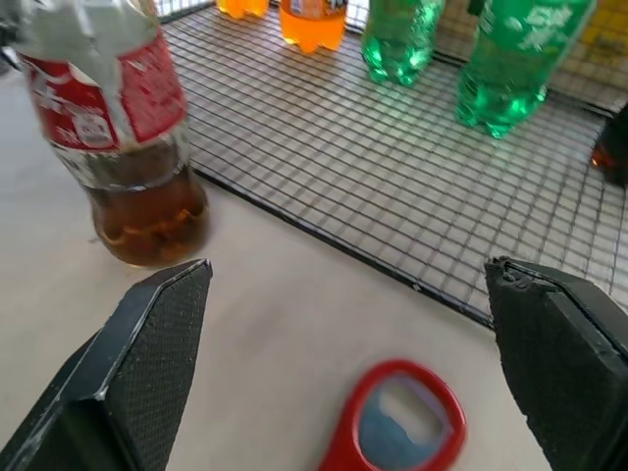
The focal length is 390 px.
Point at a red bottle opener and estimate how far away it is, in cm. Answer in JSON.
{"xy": [398, 432], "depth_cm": 15.5}
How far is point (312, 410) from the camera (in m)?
0.16
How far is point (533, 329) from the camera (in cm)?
7.6
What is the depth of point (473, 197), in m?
0.25
